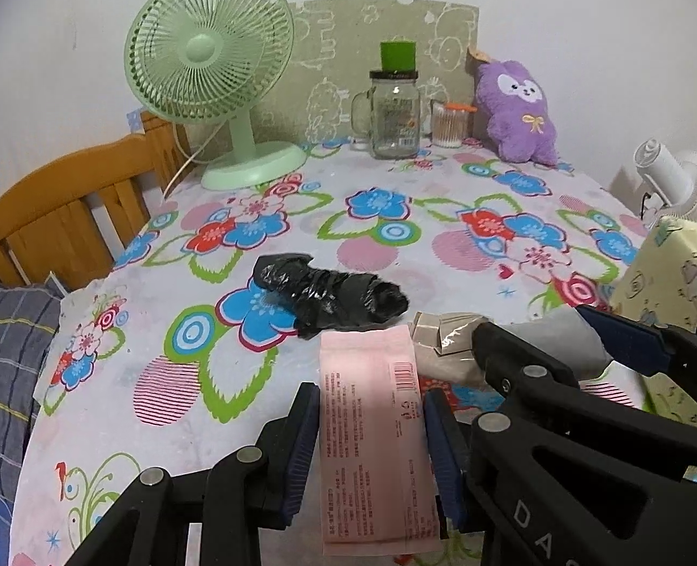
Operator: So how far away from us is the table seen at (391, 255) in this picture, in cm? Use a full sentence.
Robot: The table seen at (391, 255) lies at roughly 29.2 cm from the camera.
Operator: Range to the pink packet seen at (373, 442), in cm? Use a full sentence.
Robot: The camera is separated from the pink packet seen at (373, 442) by 10.5 cm.
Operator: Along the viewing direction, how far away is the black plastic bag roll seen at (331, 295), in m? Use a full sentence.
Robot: From the lens, the black plastic bag roll seen at (331, 295) is about 0.217 m away.
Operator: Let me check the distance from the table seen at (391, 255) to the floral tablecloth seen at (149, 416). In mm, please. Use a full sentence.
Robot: The segment joining the table seen at (391, 255) and the floral tablecloth seen at (149, 416) has a length of 234 mm.
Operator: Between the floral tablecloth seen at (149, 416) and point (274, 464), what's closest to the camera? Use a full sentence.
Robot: Of the floral tablecloth seen at (149, 416) and point (274, 464), the one in front from the camera's view is point (274, 464).
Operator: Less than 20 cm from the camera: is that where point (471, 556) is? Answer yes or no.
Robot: yes
